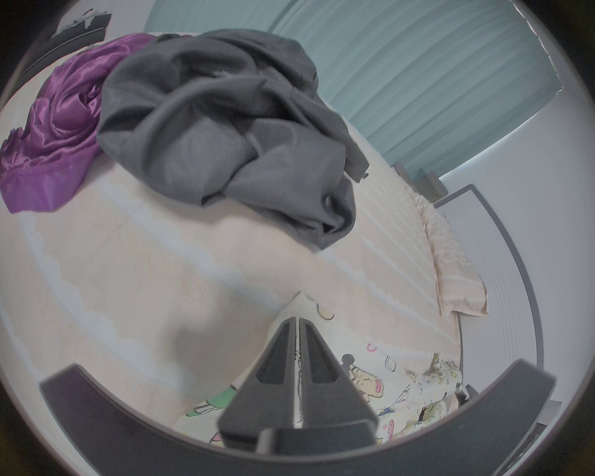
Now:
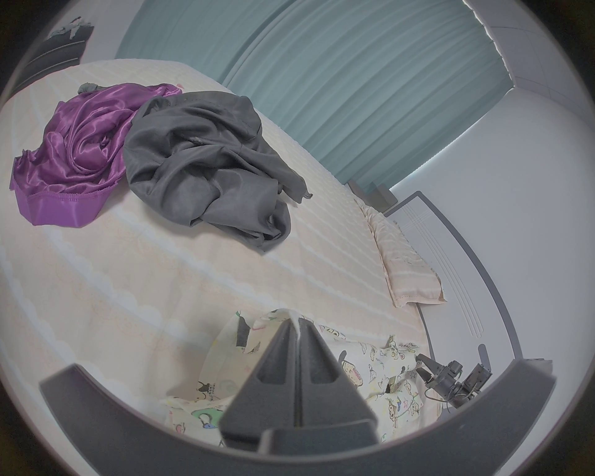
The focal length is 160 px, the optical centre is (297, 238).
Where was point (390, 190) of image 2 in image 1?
[440, 179]
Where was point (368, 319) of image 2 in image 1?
[419, 335]
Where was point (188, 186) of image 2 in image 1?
[202, 135]
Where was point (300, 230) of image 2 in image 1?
[359, 218]
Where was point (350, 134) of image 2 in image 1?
[400, 112]
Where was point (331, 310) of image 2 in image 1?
[389, 327]
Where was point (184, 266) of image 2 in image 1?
[193, 274]
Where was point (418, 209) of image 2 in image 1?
[470, 205]
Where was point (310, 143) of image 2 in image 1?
[354, 120]
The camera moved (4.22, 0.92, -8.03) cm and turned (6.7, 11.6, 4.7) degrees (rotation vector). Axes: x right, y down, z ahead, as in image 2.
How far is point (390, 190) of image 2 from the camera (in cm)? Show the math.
Same point in image 1: (440, 179)
Lens distortion: too large to triangulate
Depth ≈ 142.9 cm
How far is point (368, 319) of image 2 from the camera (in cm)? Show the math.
Same point in image 1: (419, 335)
Lens distortion: too large to triangulate
Depth ≈ 35.3 cm
